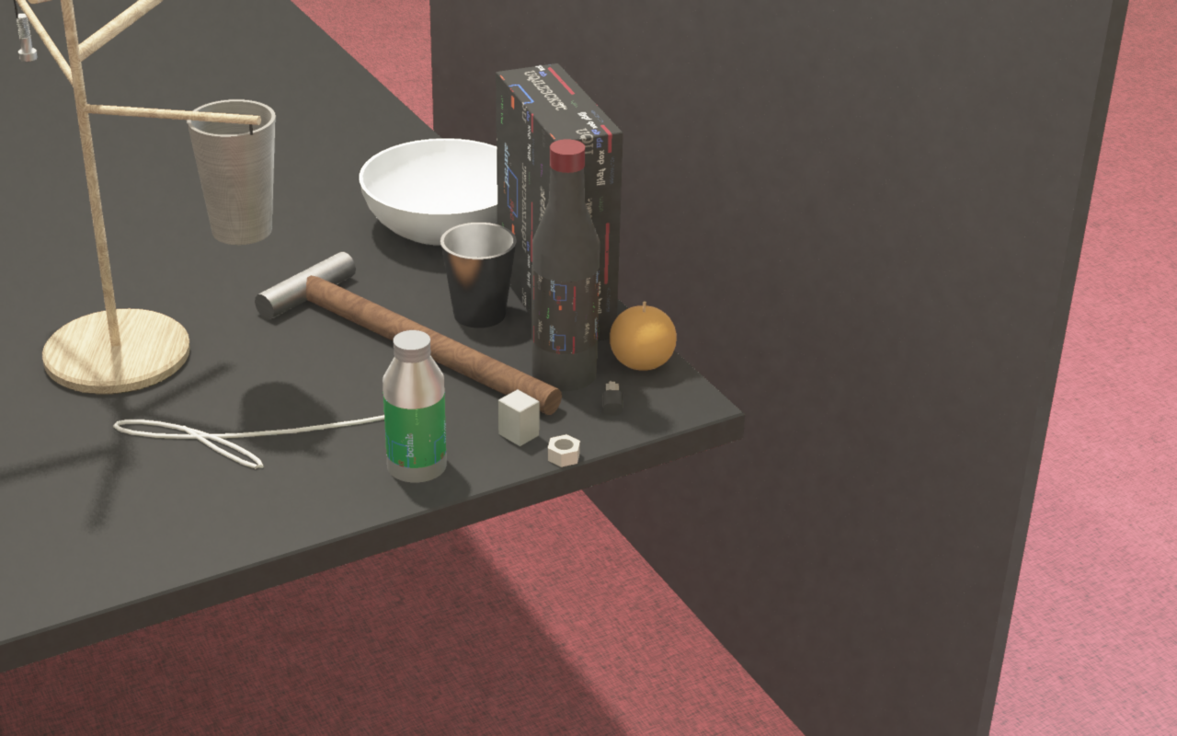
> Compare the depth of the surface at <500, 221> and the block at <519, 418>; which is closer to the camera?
The block at <519, 418>.
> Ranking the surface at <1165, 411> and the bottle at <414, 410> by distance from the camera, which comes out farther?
The surface at <1165, 411>.
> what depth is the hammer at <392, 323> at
5.6 feet.
